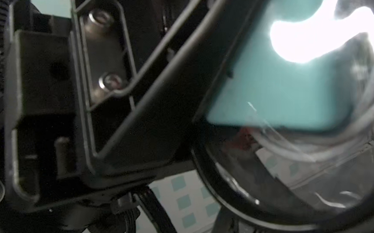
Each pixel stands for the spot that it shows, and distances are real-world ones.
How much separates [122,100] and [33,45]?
0.036 metres

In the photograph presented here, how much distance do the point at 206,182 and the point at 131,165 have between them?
0.021 m

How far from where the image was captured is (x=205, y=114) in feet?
0.278

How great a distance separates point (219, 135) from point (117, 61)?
36 mm

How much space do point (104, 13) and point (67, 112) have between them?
0.096 ft

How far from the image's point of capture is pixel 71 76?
96mm

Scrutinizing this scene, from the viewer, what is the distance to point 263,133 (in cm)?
7.5

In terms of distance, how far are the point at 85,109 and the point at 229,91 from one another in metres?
0.039

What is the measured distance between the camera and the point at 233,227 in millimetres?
88

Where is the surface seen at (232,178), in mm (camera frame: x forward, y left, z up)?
(82, -13, -15)

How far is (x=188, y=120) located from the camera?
8.1 cm

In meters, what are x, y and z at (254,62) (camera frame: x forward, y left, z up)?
(0.069, -0.017, 0.013)

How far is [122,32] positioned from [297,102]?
0.057 meters

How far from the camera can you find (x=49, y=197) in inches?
3.73

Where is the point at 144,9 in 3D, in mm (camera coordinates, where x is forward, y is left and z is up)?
(93, 13, 32)

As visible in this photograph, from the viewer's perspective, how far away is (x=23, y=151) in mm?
92

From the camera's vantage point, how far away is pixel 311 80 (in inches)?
2.34

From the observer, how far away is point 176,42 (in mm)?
70
